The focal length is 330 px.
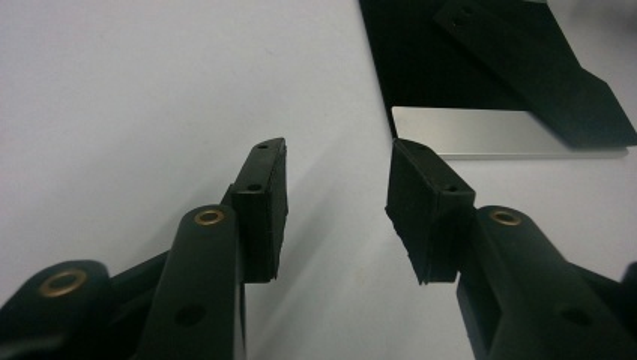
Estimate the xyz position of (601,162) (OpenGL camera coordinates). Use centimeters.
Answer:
(17.8, 1.0, -20.2)

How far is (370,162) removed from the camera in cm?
16.3

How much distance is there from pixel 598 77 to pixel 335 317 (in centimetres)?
25.7

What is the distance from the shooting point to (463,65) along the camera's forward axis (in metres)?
0.205

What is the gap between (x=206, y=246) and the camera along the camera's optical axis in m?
0.066

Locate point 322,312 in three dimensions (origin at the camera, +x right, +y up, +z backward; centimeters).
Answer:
(0.2, -5.3, -12.8)

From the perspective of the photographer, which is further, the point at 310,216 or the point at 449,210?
the point at 310,216

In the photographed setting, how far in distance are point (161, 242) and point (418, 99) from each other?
0.148 metres

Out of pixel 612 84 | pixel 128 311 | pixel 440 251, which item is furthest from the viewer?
pixel 612 84

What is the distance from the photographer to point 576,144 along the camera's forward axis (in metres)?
0.197

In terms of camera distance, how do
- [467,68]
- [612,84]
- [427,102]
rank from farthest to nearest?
[612,84] → [467,68] → [427,102]

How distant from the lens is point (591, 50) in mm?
247

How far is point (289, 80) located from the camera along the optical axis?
0.568 feet

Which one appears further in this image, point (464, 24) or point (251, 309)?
point (464, 24)

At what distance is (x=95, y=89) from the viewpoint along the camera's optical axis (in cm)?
14.5

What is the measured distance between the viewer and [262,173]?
8.8cm

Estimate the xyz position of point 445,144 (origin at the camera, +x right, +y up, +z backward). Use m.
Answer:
(0.069, 0.019, -0.175)

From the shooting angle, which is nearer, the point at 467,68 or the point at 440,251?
the point at 440,251

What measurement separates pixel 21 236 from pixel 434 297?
6.35 inches

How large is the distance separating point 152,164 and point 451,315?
0.470 ft

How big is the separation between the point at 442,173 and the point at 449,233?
0.016m

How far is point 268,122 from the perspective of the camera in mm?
159
